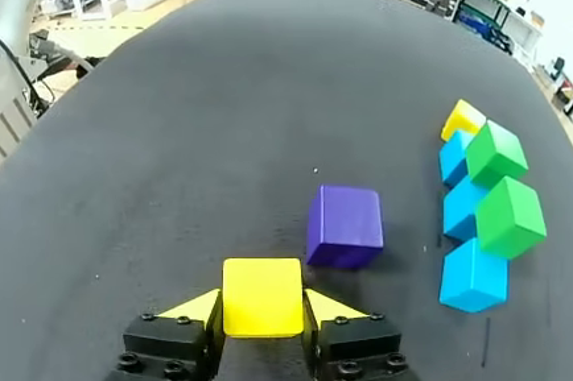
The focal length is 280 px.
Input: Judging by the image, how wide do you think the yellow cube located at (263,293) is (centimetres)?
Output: 3.0 centimetres wide.
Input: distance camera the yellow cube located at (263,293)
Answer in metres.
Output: Its depth is about 0.099 metres.
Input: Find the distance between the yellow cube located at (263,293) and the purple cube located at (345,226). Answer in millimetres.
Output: Estimated: 45 millimetres.
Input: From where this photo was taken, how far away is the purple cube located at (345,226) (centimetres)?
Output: Roughly 11.6 centimetres.
